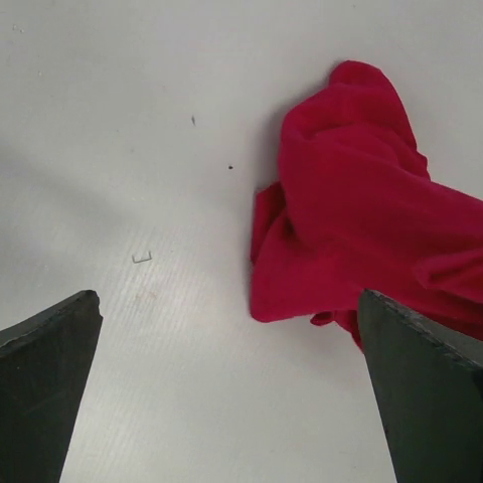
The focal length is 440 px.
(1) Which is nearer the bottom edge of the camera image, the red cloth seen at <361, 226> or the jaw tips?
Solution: the jaw tips
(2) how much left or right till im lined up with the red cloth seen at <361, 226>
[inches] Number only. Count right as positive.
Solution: 3.7
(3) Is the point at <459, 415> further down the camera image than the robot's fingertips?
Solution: yes
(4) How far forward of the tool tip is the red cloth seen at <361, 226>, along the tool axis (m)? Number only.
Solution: 0.124
